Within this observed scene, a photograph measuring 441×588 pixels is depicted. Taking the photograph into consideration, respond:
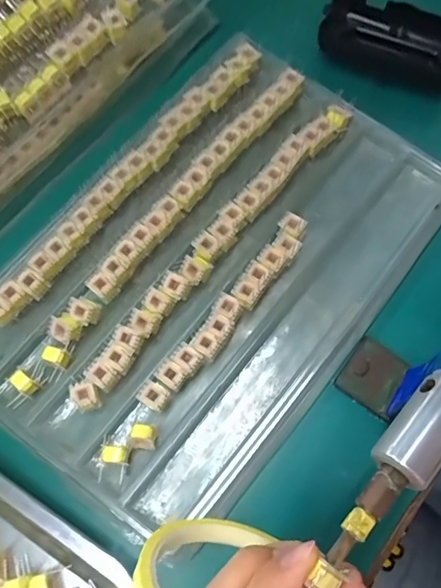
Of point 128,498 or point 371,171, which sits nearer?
point 128,498

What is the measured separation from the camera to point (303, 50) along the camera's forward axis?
1.380 feet

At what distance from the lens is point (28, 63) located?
15.05 inches

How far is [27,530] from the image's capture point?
0.271 m

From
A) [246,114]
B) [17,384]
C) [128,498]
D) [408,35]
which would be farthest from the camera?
[408,35]

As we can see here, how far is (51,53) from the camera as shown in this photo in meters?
0.359

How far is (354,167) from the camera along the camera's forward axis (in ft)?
1.212

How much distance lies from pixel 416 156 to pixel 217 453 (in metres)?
0.253

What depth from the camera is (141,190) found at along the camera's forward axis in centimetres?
36.4

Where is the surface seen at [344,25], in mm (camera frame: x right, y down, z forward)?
(98, -202, 412)

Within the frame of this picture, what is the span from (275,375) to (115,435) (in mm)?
109

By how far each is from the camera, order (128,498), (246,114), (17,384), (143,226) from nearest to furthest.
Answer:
(128,498) → (17,384) → (143,226) → (246,114)

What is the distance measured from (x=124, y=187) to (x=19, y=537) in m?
0.234

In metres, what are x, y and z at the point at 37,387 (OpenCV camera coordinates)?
(-0.113, 0.060, 0.301)

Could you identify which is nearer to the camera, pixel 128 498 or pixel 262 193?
pixel 128 498

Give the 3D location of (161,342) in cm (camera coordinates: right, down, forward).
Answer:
(-3.8, 3.3, 31.3)

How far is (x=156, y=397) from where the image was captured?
0.283m

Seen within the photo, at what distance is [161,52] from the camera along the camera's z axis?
0.429 metres

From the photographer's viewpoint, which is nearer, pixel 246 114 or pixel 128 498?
pixel 128 498

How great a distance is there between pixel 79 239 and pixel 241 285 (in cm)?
11.1

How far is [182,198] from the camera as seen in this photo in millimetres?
338

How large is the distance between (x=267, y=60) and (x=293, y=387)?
249 mm

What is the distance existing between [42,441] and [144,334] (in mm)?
89
